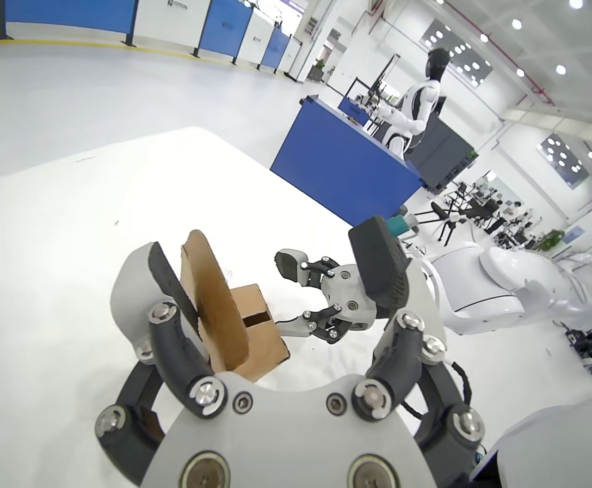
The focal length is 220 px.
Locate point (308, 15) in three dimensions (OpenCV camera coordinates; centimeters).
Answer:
(53.6, -630.0, 552.3)

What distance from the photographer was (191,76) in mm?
2811

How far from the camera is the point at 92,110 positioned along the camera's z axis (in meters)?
1.394

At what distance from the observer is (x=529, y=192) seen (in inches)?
192.21

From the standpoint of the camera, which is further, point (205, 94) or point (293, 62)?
point (293, 62)

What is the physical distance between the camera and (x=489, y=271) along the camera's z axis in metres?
0.231

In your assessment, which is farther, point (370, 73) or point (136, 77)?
point (370, 73)

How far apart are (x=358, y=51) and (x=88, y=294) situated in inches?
342.10

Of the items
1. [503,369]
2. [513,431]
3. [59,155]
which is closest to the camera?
[513,431]

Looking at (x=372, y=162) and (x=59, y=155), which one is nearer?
(x=372, y=162)

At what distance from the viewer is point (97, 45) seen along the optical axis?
2109 mm

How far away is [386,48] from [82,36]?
726.2cm

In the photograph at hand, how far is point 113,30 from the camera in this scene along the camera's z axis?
222.5 cm

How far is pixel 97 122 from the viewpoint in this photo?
4.431 ft

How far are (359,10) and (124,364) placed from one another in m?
9.031

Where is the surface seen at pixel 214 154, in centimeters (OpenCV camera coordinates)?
(-18.3, -23.8, 54.6)

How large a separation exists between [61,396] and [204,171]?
1.410ft

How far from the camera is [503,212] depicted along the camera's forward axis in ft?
17.135

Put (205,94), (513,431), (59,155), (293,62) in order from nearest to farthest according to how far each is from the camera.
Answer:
1. (513,431)
2. (59,155)
3. (205,94)
4. (293,62)

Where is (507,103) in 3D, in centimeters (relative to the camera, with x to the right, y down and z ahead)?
(588.9, -394.1, 536.5)

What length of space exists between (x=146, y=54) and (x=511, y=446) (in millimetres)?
4237

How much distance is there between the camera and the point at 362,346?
0.374 m

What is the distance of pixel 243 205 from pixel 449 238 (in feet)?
12.574
